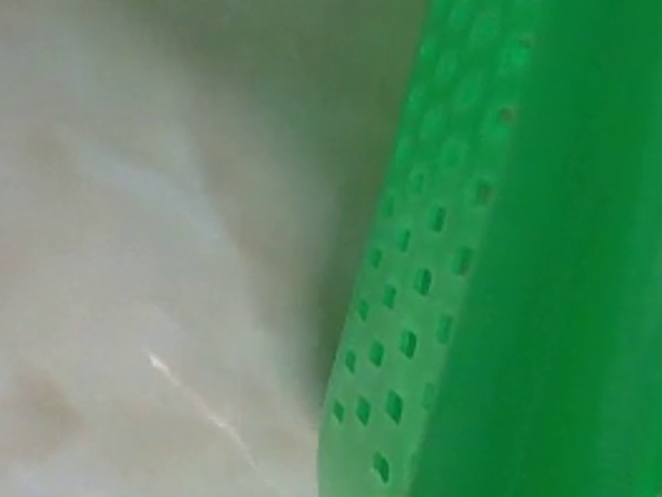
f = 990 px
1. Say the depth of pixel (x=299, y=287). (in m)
0.165 m
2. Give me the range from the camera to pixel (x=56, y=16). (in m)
0.142 m
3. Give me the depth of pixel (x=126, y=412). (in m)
0.158 m
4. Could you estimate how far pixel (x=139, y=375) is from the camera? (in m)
0.157 m
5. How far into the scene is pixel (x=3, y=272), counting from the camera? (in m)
0.146 m
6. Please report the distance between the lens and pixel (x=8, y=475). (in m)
0.153 m
